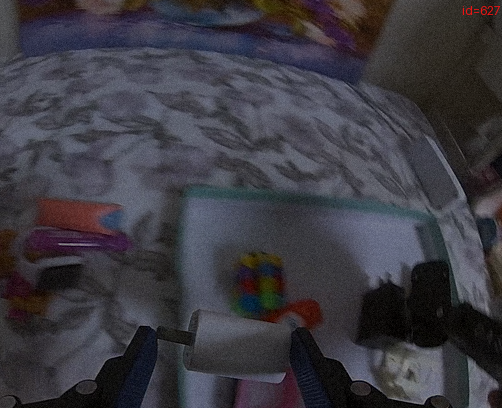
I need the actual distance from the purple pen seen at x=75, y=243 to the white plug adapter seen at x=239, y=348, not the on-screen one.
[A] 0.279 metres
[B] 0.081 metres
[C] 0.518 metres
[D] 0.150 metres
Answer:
[D]
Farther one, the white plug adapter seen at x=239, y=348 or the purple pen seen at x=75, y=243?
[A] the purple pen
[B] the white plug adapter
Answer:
[A]
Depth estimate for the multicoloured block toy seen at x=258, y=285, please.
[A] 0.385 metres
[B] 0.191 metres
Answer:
[B]
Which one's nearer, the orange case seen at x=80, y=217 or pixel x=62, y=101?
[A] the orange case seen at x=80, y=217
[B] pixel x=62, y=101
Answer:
[A]
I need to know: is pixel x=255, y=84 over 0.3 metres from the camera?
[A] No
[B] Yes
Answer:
[B]
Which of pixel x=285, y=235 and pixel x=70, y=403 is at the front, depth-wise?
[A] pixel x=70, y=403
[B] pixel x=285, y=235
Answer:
[A]
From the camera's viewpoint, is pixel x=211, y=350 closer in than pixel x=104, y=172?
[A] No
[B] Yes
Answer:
[B]
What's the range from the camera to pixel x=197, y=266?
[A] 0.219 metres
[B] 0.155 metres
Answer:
[A]
